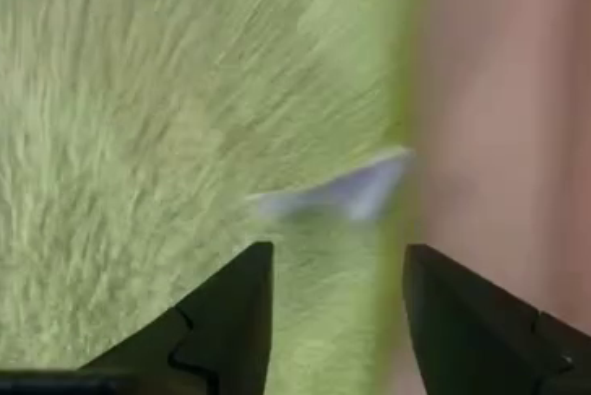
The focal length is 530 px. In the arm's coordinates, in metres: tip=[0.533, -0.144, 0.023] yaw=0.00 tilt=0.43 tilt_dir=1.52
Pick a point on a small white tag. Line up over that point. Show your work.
Small white tag: pixel (338, 190)
Spot straight below the gripper: (343, 265)
Error right in the image ≈ -0.001 m
Error up in the image ≈ 0.018 m
Image right, in the arm's axes = (cos(yaw), sin(yaw)) = (cos(0.00), sin(0.00)) = (1.000, 0.000)
Image up, in the arm's axes = (-sin(yaw), cos(yaw)) = (0.000, 1.000)
Move = error right * image right + error up * image up = -0.001 * (1.000, 0.000) + 0.018 * (0.000, 1.000) = (-0.001, 0.018) m
Target = tip + move = (0.533, -0.144) + (-0.001, 0.018) = (0.532, -0.126) m
Length of the move = sqrt((-0.001)^2 + 0.018^2) = 0.018 m
Lined up before the move (within 0.02 m)? 0.018 < 0.02, so yes
